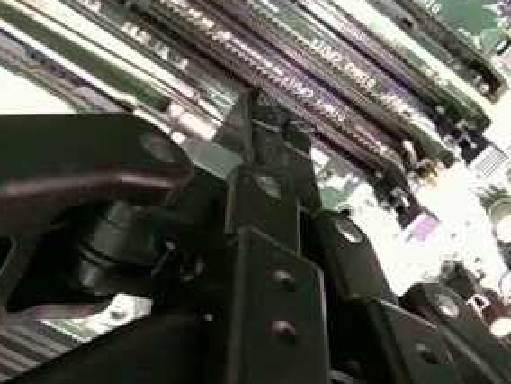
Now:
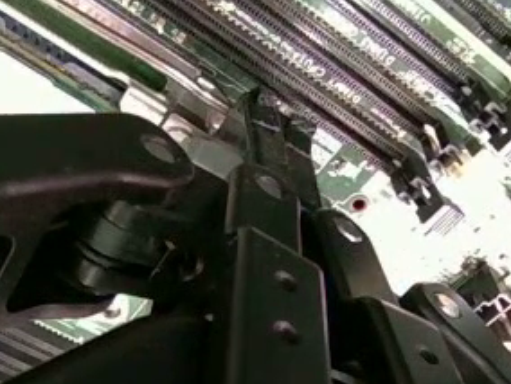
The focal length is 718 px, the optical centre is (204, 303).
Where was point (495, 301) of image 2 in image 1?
[471, 301]
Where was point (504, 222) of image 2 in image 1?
[478, 228]
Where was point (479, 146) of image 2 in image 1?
[453, 160]
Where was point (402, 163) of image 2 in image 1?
[383, 175]
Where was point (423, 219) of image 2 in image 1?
[403, 225]
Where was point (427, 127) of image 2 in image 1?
[405, 142]
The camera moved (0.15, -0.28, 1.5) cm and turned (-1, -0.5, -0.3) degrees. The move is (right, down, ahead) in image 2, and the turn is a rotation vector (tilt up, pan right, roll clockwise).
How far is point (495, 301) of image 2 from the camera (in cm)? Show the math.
In image 1: (471, 301)
Lens distortion: small
Corrected for the turn = (471, 301) rotated by (1, 0.5, 0.3) degrees = (478, 290)
Shift in x = 478 - 495 = -17 px
Pixels from centre = 478 - 204 = 274 px
Depth = (focal length * move right - pixels from centre * move ahead) / shift = (718 * 0.15 - 274 * 1.5) / (-17) = (107.7 - 411) / (-17) = -303.3 / (-17) = 17.8 cm
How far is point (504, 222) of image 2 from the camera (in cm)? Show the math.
In image 1: (478, 228)
Lens distortion: small
Corrected for the turn = (478, 228) rotated by (1, 0.5, 0.3) degrees = (486, 216)
Shift in x = 486 - 504 = -18 px
Pixels from centre = 486 - 204 = 282 px
Depth = (focal length * move right - pixels from centre * move ahead) / shift = (718 * 0.15 - 282 * 1.5) / (-18) = (107.7 - 423) / (-18) = -315.3 / (-18) = 17.5 cm
